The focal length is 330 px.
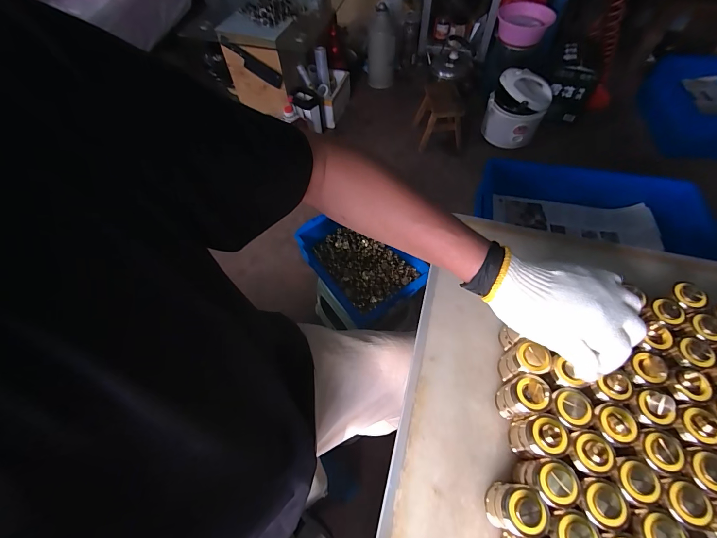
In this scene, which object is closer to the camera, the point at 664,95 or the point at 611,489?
the point at 611,489

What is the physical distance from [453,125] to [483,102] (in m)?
0.33

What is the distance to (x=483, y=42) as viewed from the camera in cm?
201.9

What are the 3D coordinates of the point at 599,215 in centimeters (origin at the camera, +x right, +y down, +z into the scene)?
(63.8, -14.2, 88.8)

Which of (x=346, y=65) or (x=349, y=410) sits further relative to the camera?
(x=346, y=65)

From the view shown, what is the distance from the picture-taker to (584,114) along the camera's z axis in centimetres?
174.7

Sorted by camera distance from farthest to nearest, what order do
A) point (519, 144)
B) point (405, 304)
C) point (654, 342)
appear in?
point (519, 144) → point (405, 304) → point (654, 342)

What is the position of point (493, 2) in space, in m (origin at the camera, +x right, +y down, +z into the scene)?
(0.732, -1.447, 1.818)

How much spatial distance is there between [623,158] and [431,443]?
2.02m

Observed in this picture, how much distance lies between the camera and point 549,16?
62.06 inches

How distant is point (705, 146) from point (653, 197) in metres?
1.18

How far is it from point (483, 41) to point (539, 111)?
808 millimetres

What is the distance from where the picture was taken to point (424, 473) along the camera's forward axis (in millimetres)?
362

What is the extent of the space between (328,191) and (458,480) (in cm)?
33.8

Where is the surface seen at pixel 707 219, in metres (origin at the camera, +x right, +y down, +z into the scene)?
(0.844, -0.119, 0.810)

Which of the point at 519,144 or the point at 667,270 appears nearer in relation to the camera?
the point at 667,270

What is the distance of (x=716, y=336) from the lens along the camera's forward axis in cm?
36.8

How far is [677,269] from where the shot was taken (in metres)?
0.48

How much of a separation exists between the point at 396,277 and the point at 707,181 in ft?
6.99

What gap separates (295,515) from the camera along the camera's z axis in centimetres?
45.1

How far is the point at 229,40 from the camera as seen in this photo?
139.8cm

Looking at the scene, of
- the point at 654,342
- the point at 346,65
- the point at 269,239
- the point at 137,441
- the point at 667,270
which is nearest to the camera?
the point at 137,441

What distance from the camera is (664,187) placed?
31.80 inches
